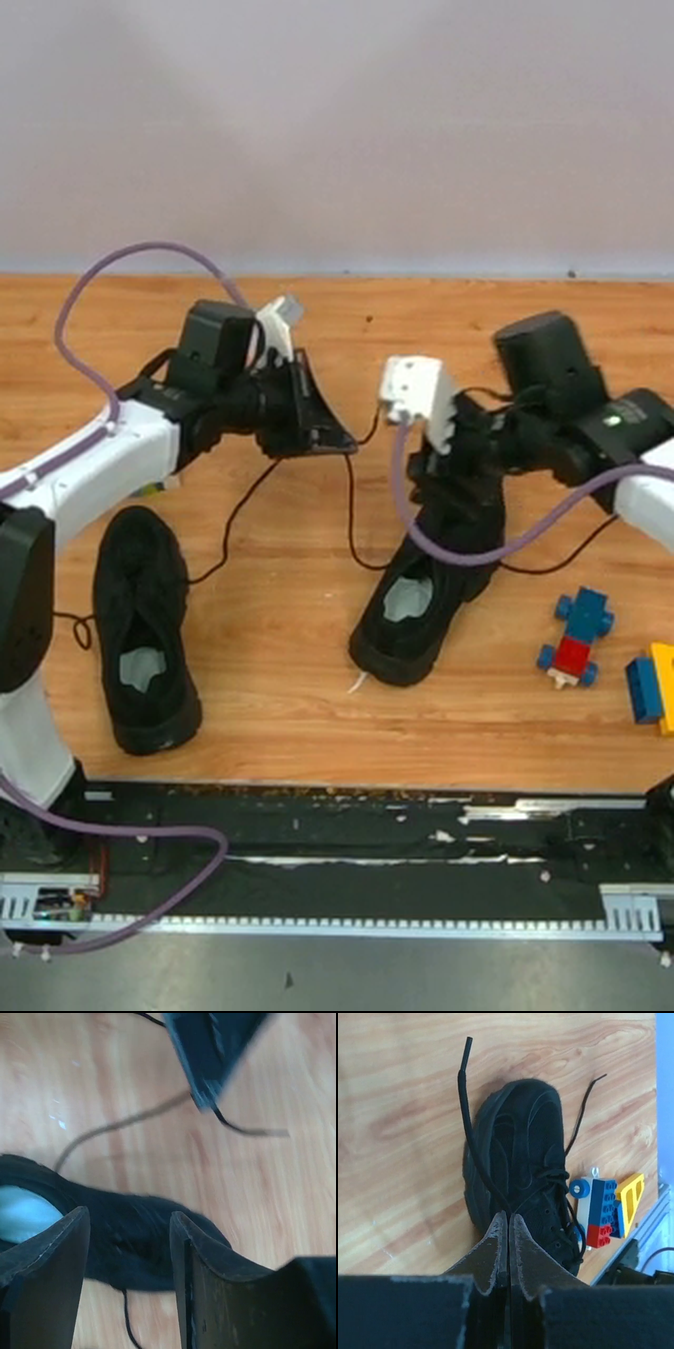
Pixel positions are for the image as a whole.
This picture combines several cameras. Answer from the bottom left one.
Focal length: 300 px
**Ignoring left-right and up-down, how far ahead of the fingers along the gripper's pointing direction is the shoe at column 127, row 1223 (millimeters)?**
54 mm forward.

